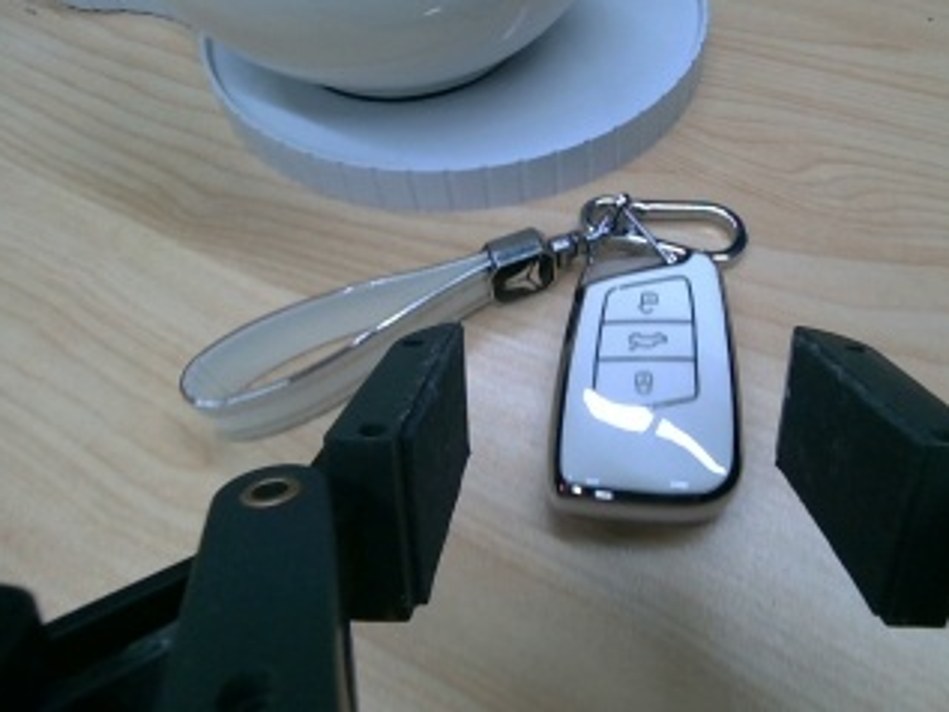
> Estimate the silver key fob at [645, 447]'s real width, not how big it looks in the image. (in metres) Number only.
0.037
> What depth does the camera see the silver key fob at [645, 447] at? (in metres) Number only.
0.132
